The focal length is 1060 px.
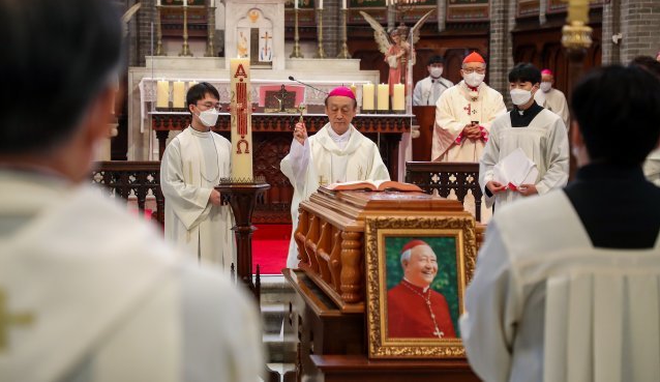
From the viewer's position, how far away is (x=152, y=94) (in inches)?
440

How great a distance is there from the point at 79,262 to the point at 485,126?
29.6 ft

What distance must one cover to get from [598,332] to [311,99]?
9188 mm

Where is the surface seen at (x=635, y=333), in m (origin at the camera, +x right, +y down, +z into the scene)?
(0.68, 0.32, 2.36)

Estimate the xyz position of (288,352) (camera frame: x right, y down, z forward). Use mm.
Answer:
(-232, 895, 5875)

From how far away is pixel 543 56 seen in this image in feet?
57.0

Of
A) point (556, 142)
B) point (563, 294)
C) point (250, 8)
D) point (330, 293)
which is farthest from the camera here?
point (250, 8)

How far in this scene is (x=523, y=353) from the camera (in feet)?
7.91

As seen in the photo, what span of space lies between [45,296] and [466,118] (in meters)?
9.20

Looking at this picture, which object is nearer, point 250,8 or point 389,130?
point 389,130

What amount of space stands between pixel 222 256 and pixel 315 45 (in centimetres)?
1240

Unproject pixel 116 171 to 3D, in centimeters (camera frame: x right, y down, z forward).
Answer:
(-164, -15, 812)

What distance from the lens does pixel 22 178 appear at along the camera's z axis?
1145mm

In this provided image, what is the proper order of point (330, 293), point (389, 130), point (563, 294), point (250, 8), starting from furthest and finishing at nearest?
point (250, 8)
point (389, 130)
point (330, 293)
point (563, 294)

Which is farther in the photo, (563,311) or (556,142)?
(556,142)

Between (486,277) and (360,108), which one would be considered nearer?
(486,277)

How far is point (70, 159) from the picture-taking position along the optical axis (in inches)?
47.9

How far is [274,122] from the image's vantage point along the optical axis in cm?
1022

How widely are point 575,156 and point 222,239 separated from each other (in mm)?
4286

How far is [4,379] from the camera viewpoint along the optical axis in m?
1.10

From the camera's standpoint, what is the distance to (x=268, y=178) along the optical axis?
10.6m

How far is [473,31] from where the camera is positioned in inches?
723

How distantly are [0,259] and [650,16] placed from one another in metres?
14.5
